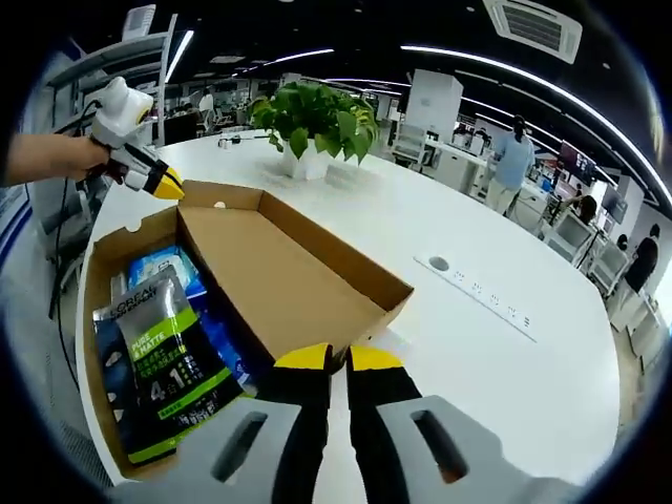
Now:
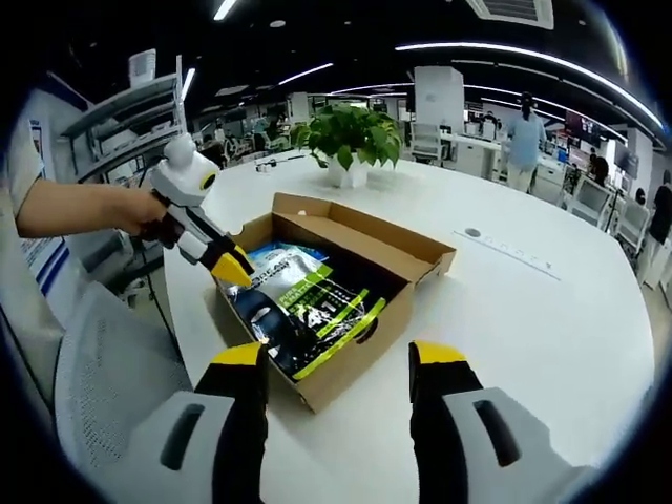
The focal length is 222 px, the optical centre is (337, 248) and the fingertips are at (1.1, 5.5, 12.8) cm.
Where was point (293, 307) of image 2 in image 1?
[142, 363]
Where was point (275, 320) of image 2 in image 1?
[123, 374]
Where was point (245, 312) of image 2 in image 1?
[103, 348]
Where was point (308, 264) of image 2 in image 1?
[171, 300]
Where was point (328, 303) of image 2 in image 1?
[176, 374]
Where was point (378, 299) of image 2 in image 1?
[235, 394]
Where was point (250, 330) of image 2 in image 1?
[102, 376]
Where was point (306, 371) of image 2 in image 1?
[142, 455]
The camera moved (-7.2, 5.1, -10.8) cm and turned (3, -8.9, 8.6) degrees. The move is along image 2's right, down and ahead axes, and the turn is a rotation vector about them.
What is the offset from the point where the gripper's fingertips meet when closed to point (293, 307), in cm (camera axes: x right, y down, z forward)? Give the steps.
In image 1: (142, 363)
Lens distortion: too large to triangulate
Depth ≈ 22.6 cm
Right of the camera ≈ -4.6 cm
Down from the camera ≈ 6.3 cm
From the fingertips = (right, down, depth) − fingertips = (-4.6, 6.3, 22.6) − (1.1, 5.5, 12.8) = (-5.7, 0.8, 9.8) cm
Between the fingers? no
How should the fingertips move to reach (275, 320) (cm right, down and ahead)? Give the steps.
In image 1: (123, 374)
Lens distortion: too large to triangulate
Depth ≈ 21.4 cm
Right of the camera ≈ -6.3 cm
Down from the camera ≈ 7.5 cm
From the fingertips = (right, down, depth) − fingertips = (-6.3, 7.5, 21.4) − (1.1, 5.5, 12.8) = (-7.4, 2.0, 8.6) cm
Between the fingers? no
